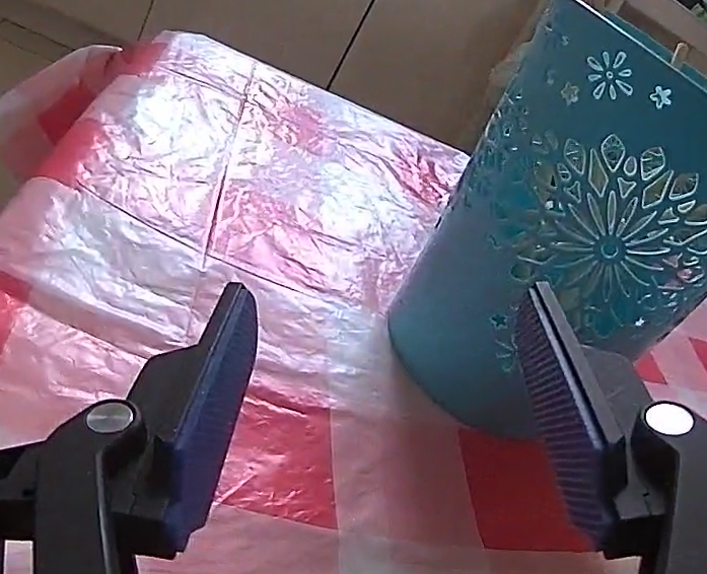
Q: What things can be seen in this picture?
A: A teal container with flower cut-outs, a red-and-white checked covering, two black gripper jaws and a tiled floor are in view.
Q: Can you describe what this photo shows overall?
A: A two-jawed black gripper reaches over a surface covered with a shiny, wrinkled red-and-white checked sheet. A teal container with cut-out flower patterns stands on the right, close to the right jaw. Tiled floor can be seen beyond the edge of the covering.
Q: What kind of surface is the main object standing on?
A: It is standing on a surface covered with a crinkled, glossy red-and-white checked sheet.
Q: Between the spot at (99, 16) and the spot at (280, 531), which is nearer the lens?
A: The spot at (280, 531) is nearer the lens.
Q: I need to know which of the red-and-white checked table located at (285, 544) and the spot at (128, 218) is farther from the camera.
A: The spot at (128, 218), I'd say.
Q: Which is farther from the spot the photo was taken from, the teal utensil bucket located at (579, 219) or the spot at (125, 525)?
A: The teal utensil bucket located at (579, 219) is further away.
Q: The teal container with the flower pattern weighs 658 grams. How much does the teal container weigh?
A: The teal container weighs 658 grams.
